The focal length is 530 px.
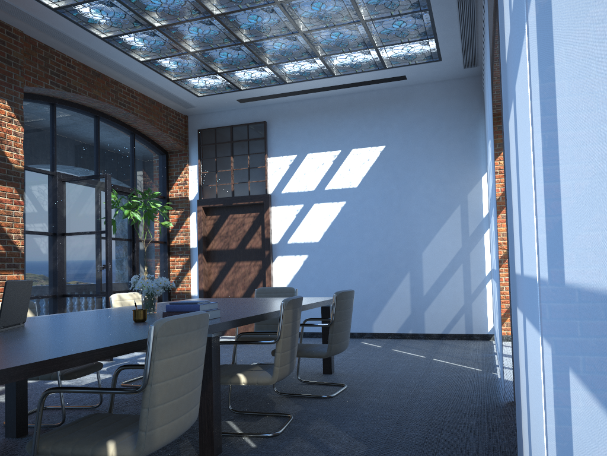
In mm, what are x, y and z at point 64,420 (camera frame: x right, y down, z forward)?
(-1748, 1256, 3849)

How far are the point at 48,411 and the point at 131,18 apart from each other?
4.27 metres

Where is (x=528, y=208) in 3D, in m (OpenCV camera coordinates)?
(0.60, -0.11, 1.39)

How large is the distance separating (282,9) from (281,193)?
141 inches

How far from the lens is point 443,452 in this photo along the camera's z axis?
3128 mm

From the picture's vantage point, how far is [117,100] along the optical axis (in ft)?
25.6

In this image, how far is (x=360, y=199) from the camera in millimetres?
8539

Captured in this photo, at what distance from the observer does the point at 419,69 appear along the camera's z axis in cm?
769

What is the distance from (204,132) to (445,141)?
4.22m

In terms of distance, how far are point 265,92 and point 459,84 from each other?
3.04m

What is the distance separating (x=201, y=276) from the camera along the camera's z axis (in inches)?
368

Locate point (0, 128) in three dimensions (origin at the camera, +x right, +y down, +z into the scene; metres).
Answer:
(-3.36, -1.33, 5.83)

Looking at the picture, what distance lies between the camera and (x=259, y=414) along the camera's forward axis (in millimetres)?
4039

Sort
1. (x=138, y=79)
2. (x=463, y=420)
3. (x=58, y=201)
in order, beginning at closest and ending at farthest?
(x=463, y=420) < (x=58, y=201) < (x=138, y=79)

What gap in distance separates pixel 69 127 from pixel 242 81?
2.59 m

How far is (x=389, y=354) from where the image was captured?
22.4 ft

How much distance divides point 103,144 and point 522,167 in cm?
771

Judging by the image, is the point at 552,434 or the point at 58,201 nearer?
the point at 552,434

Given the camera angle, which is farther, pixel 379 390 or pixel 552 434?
pixel 379 390

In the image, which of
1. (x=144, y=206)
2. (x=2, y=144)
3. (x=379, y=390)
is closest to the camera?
(x=379, y=390)

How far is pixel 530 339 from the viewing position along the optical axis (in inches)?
58.6

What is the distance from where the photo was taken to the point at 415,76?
7970mm
